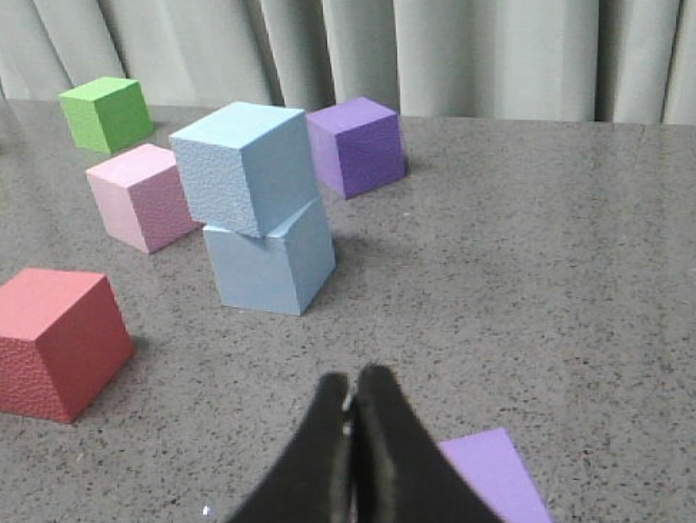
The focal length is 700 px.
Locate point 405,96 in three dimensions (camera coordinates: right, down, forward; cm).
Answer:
(5.9, -17.1, 72.2)

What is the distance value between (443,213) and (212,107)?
407 mm

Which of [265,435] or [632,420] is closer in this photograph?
[632,420]

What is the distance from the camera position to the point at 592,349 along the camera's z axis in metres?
0.392

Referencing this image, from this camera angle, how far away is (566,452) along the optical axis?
1.106 feet

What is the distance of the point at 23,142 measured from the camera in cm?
80.3

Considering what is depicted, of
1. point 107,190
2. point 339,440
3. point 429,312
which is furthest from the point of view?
point 107,190

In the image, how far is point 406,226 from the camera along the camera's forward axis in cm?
53.2

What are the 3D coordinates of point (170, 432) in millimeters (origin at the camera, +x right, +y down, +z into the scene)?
(-95, 91, 385)

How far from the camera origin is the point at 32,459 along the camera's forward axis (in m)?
0.384

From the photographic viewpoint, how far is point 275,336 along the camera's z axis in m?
0.442

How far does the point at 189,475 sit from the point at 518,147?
15.95 inches

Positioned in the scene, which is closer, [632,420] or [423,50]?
[632,420]

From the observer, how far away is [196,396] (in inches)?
15.95

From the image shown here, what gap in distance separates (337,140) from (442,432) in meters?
0.274

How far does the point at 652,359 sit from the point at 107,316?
0.308m

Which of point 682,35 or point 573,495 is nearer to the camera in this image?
point 573,495

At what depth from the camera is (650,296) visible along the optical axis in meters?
0.424

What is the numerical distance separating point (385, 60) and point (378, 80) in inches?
0.90

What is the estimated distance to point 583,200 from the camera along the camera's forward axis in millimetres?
529

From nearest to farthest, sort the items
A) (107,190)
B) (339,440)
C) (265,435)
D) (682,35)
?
(339,440), (265,435), (107,190), (682,35)

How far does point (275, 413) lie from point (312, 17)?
51.0 cm

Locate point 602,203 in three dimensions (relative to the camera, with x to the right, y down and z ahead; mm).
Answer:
(189, -43, 521)
